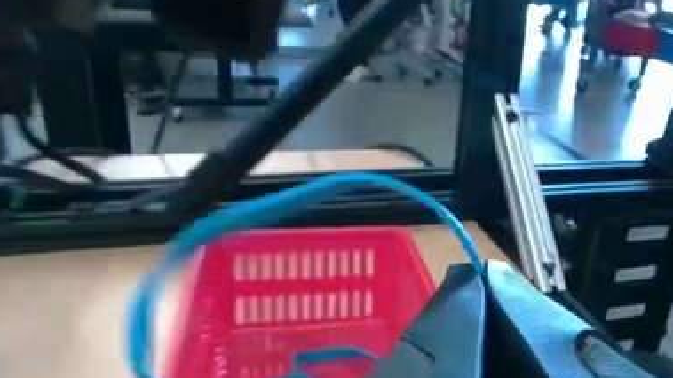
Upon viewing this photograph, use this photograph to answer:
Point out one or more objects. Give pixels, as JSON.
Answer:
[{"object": "blue rubber band", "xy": [297, 204]}]

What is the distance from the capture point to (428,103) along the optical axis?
11.546 ft

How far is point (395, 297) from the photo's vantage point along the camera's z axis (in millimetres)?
314

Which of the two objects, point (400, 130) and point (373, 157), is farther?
point (400, 130)

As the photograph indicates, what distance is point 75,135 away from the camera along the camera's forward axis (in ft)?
3.530

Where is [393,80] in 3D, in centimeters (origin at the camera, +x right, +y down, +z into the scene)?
(41.7, -76.8, 409.1)

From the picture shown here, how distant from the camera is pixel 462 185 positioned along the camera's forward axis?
45.3 centimetres

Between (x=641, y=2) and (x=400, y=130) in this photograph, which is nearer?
(x=400, y=130)

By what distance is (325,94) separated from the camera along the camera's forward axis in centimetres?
40.0

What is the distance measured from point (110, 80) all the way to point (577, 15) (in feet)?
12.088

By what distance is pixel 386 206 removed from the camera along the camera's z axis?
0.447 meters

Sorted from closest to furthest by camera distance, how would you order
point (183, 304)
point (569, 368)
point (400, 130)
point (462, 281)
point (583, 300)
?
point (569, 368), point (462, 281), point (183, 304), point (583, 300), point (400, 130)

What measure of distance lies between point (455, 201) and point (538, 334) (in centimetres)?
39.4

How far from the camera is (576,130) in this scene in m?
2.965

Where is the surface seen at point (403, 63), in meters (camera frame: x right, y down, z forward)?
(0.513, -0.933, 4.258)

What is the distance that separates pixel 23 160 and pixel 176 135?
99.96 inches

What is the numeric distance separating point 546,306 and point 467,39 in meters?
0.353

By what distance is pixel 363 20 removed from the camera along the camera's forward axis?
0.391 metres
